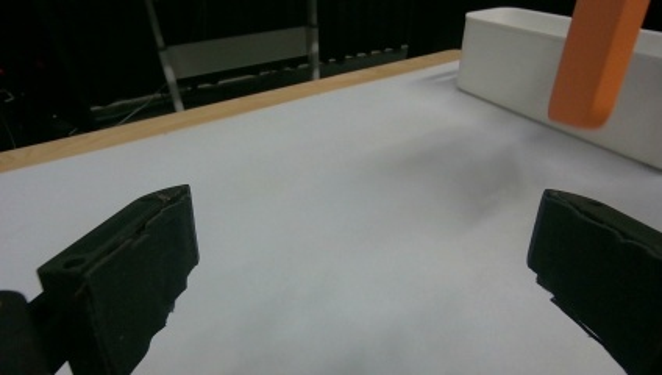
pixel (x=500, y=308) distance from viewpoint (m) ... 0.203
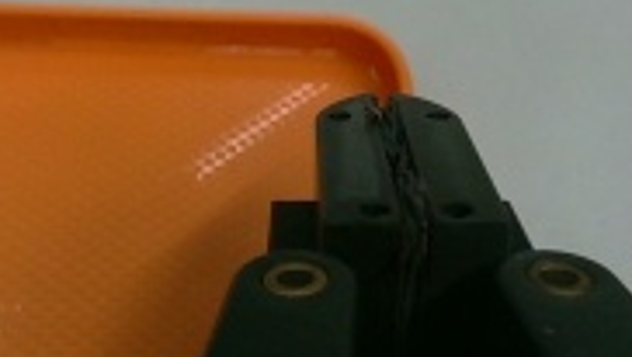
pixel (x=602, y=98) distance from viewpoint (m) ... 0.152
